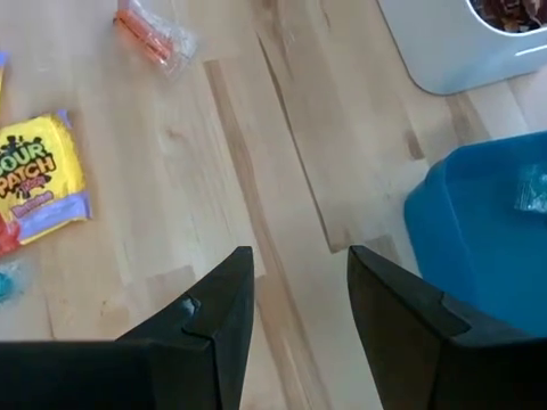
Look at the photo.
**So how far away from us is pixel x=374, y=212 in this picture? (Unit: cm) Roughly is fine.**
25

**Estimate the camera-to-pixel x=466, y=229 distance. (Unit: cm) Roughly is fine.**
25

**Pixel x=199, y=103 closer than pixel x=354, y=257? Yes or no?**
no

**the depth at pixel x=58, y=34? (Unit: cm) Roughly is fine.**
26

